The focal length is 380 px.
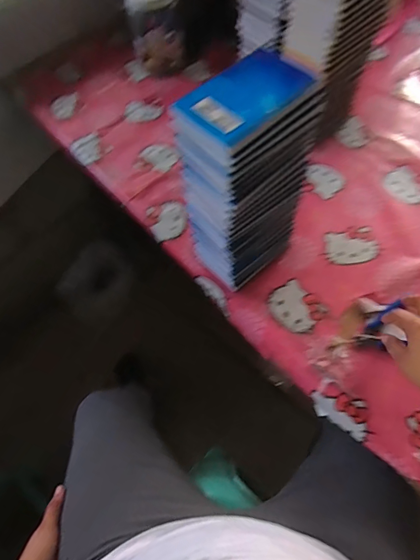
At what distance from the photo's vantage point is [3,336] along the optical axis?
1.165 meters

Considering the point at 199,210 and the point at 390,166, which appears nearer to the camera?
the point at 199,210

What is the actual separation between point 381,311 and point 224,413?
74.4 cm

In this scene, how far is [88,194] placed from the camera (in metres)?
1.159

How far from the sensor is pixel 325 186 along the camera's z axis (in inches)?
26.12

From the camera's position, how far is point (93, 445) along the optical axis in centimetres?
58.8

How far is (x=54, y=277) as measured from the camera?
1.206 meters

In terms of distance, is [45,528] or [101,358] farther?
[101,358]

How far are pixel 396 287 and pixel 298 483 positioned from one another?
0.324 metres

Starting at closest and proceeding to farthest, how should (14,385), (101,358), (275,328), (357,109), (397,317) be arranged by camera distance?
(397,317) → (275,328) → (357,109) → (14,385) → (101,358)

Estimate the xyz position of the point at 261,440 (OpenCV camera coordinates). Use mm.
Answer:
(160, 496, 1165)

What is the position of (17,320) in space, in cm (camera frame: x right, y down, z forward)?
(-60.2, 12.8, 117.9)

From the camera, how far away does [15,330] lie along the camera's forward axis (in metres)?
1.186

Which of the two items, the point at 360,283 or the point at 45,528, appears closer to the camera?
the point at 45,528

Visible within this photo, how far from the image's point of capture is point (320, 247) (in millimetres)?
614

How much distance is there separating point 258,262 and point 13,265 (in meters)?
0.827

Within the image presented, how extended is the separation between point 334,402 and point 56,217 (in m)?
0.946

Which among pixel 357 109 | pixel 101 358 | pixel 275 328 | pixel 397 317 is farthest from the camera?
pixel 101 358

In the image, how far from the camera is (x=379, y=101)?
76.4cm

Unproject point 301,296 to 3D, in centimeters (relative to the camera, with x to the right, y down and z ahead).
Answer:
(13.9, 2.5, 57.4)

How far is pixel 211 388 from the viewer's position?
1.148m

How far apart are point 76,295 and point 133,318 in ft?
0.719

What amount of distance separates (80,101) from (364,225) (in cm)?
63.8
